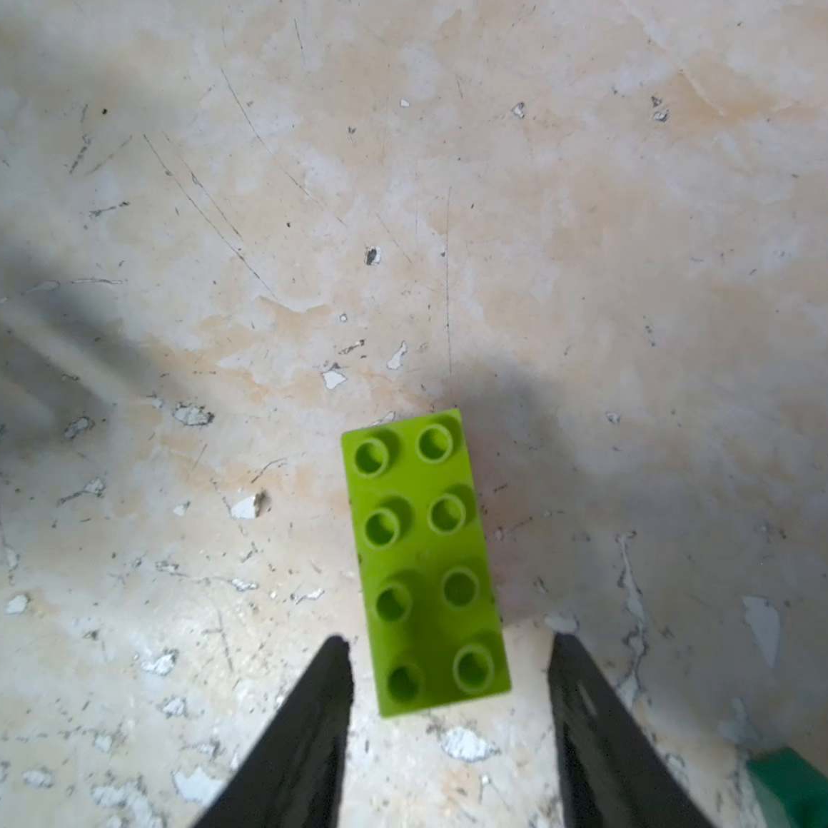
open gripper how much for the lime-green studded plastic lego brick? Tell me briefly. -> Approximately 30 millimetres.
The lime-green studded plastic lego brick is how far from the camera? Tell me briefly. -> That's 111 millimetres.
